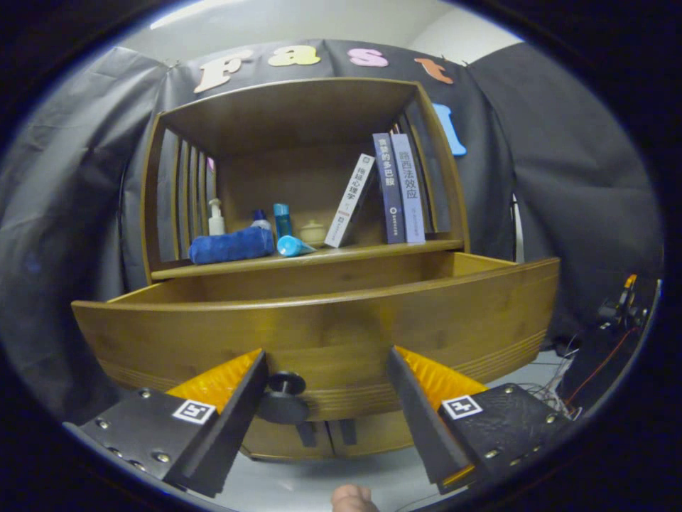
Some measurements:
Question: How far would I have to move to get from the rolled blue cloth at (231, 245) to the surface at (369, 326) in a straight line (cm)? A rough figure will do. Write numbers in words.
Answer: Thirty-five centimetres.

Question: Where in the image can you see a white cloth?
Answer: Not visible.

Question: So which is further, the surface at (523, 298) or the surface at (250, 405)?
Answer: The surface at (523, 298).

